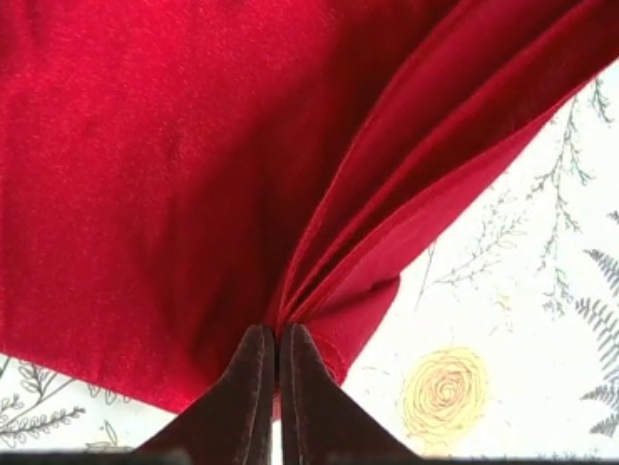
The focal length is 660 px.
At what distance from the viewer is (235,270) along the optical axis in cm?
20.3

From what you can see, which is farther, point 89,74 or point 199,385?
point 199,385

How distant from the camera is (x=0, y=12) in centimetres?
16.6

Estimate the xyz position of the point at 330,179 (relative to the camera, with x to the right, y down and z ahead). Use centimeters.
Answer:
(0.6, -1.6, 20.7)

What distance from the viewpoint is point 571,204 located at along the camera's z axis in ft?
0.869

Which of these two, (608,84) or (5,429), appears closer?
(5,429)

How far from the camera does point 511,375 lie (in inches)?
10.57

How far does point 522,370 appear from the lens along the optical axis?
0.888 ft

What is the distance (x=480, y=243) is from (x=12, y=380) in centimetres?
16.9

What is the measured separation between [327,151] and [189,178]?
44 millimetres

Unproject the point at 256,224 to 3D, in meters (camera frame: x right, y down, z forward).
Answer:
(-0.016, -0.002, 0.203)

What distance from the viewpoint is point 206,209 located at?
19.8cm

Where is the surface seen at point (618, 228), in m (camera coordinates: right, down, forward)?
(0.128, -0.002, 0.278)

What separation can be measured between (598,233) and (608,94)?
5.5 cm

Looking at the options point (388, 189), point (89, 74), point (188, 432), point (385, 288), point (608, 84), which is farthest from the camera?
point (608, 84)

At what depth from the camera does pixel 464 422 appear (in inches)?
10.35

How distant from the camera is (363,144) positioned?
7.91 inches

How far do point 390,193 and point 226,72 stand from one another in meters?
0.061

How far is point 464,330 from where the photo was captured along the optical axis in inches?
10.01

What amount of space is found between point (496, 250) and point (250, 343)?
151 millimetres

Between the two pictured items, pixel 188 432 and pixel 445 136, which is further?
pixel 445 136

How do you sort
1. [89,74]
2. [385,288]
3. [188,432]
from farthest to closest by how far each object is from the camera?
[385,288] > [89,74] > [188,432]

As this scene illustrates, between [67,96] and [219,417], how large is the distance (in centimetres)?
12.0
